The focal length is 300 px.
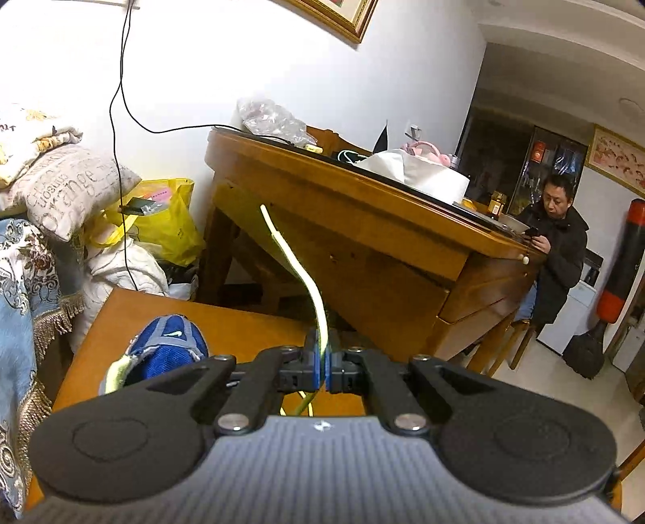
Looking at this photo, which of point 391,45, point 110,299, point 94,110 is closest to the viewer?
point 110,299

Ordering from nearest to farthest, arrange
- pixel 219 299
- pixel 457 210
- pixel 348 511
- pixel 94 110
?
pixel 348 511 → pixel 457 210 → pixel 94 110 → pixel 219 299

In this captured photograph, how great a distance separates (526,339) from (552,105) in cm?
263.7

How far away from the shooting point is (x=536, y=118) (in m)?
2.609

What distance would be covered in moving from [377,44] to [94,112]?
50.74 inches

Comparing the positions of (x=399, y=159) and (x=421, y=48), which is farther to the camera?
(x=421, y=48)

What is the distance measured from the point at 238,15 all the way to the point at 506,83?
3.108m

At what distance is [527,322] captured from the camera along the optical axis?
131.0 cm

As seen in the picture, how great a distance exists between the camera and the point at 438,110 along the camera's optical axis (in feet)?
5.748

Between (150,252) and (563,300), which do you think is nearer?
(150,252)

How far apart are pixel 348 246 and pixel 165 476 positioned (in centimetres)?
40.9

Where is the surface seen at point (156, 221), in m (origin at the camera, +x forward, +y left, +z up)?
(0.706, 0.446, 0.108)

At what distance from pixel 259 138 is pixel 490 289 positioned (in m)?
0.433

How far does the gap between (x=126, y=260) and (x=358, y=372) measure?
2.414ft

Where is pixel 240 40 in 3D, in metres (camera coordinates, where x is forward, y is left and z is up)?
(0.828, 0.300, 0.791)

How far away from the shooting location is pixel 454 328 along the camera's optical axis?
379mm

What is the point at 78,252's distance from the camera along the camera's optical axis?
0.508 m

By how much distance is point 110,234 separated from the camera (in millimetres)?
612

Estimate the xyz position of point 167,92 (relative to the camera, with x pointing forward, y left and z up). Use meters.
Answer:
(0.771, 0.511, 0.558)

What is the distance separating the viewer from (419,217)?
32.5 cm

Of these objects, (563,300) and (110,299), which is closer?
(110,299)

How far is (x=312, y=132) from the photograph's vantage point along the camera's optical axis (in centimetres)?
117.8

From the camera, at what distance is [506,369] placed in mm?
1599
